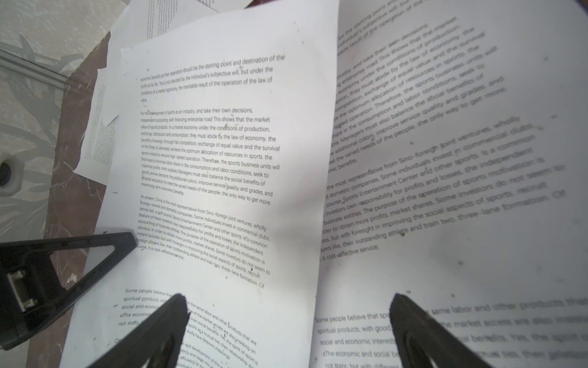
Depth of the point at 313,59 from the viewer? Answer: 15 cm.
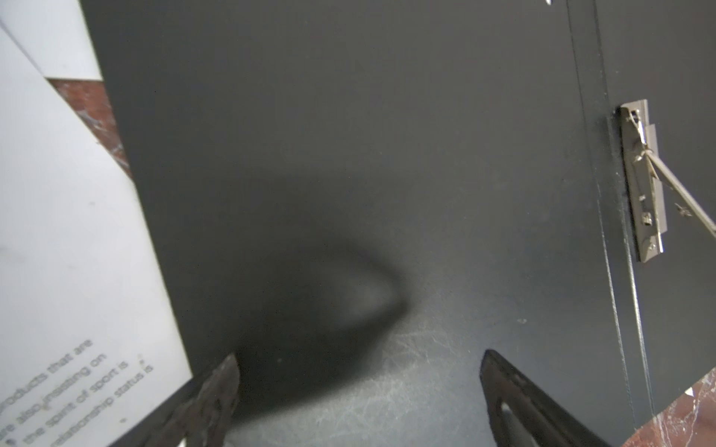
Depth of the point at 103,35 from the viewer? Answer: 8 cm.
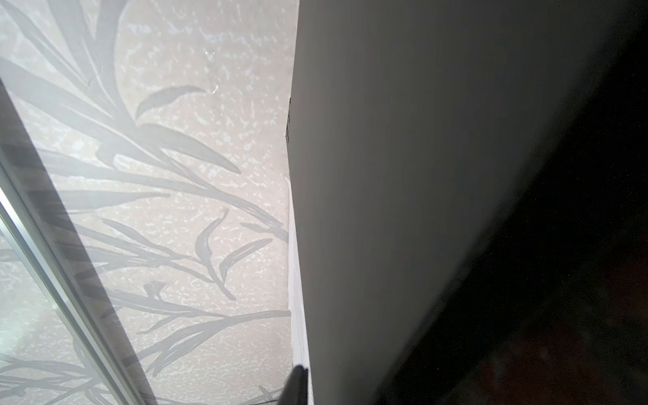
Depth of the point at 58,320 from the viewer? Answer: 51 cm.
